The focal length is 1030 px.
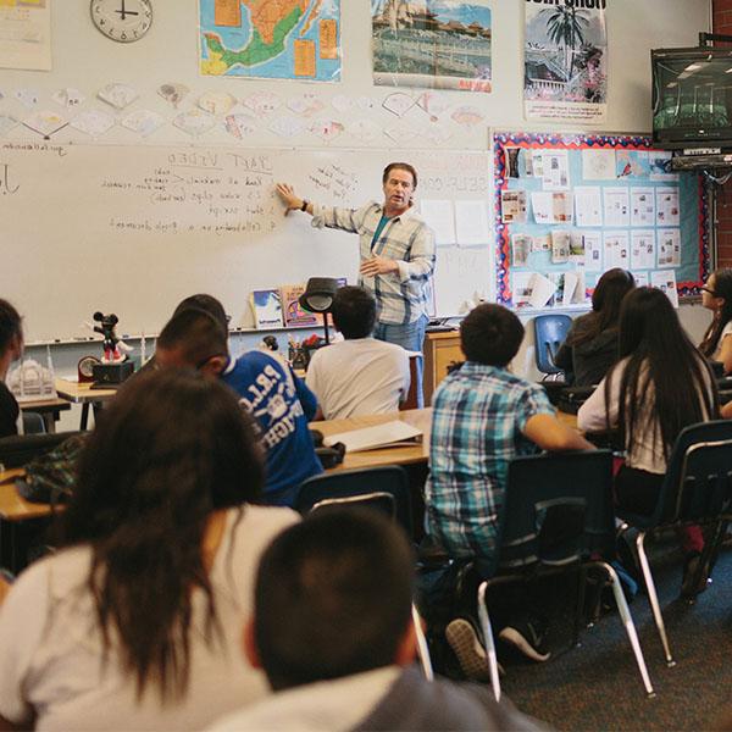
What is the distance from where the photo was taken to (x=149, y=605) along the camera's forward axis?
1415 mm

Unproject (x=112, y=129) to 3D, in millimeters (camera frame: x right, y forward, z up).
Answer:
(-1407, 5730, 1312)

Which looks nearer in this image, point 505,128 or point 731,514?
point 731,514

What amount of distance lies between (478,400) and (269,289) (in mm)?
3330

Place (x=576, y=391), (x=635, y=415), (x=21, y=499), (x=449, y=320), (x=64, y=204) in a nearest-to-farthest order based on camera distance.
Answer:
(x=21, y=499) < (x=635, y=415) < (x=576, y=391) < (x=64, y=204) < (x=449, y=320)

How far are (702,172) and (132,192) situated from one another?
4343 mm

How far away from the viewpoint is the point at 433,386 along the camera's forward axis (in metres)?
6.43

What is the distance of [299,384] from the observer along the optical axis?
337 cm

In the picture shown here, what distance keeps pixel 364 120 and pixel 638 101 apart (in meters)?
2.28

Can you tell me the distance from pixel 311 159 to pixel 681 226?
3.11m

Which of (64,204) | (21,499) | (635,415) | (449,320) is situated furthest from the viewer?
(449,320)

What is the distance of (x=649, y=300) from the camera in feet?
11.4

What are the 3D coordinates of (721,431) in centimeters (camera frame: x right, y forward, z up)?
(114, 330, -21)

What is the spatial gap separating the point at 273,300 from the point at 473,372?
3270 millimetres

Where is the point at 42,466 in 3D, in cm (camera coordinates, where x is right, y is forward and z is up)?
(-91, 290, -28)

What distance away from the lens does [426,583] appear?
396cm

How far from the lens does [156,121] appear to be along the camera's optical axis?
5840mm

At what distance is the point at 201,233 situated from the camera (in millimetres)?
6012

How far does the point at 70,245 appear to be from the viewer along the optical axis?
5.68 metres

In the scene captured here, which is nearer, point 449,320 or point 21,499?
point 21,499

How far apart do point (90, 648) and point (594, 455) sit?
1.93 meters

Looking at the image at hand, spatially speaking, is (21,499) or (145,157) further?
(145,157)

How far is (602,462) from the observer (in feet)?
10.0
